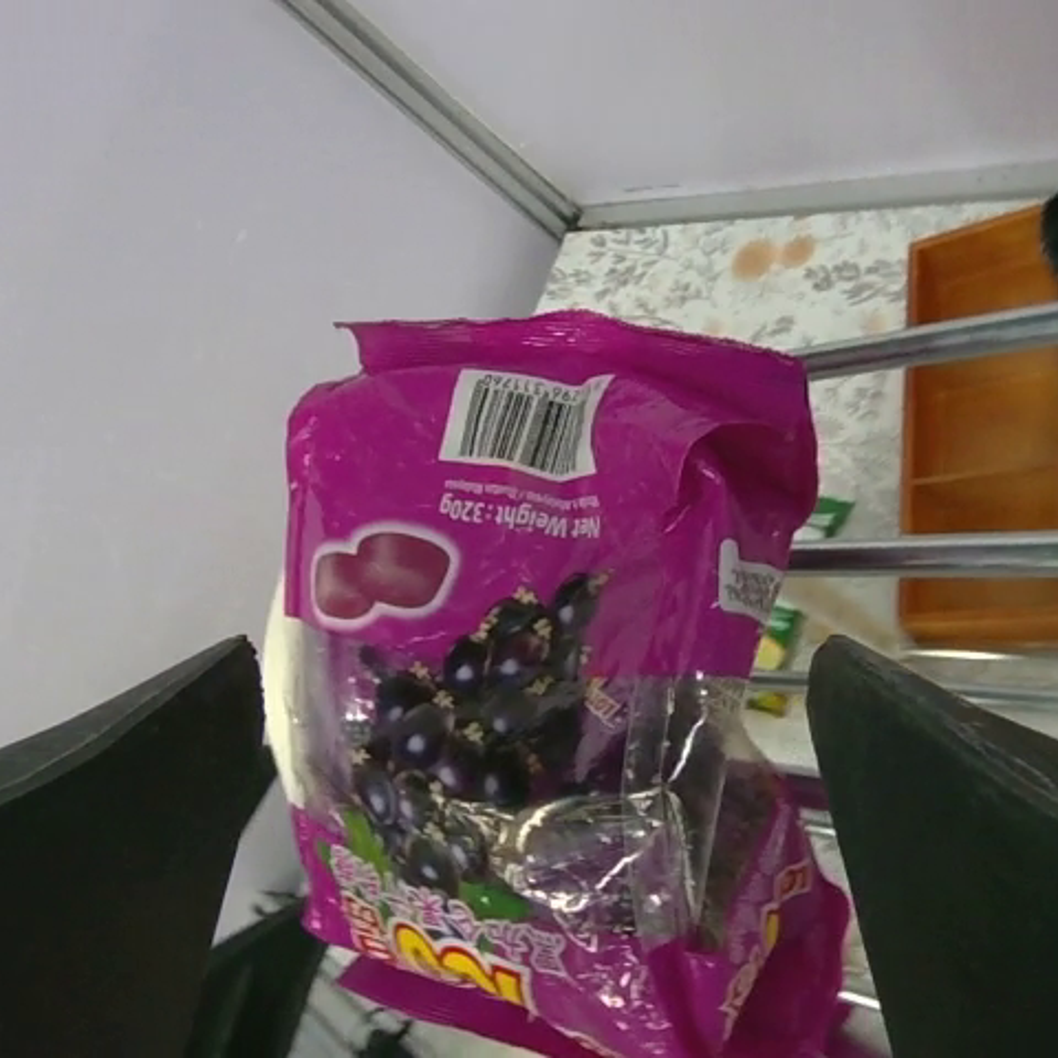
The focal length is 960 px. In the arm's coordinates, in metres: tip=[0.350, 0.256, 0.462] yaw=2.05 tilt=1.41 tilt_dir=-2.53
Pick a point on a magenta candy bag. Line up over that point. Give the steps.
Magenta candy bag: pixel (552, 468)
Going straight down, the gripper lands at: (678, 717)
Error right in the image ≈ -0.019 m
Error up in the image ≈ 0.056 m
Image right, in the arm's axes = (cos(yaw), sin(yaw)) = (cos(2.05), sin(2.05)) = (-0.461, 0.887)
Image up, in the arm's axes = (-sin(yaw), cos(yaw)) = (-0.887, -0.461)
Move = error right * image right + error up * image up = -0.019 * (-0.461, 0.887) + 0.056 * (-0.887, -0.461) = (-0.041, -0.043) m
Target = tip + move = (0.350, 0.256) + (-0.041, -0.043) = (0.309, 0.213) m
Distance to move = sqrt((-0.041)^2 + (-0.043)^2) = 0.059 m
Lined up before moving (within 0.02 m)? 0.059 >= 0.02, so no
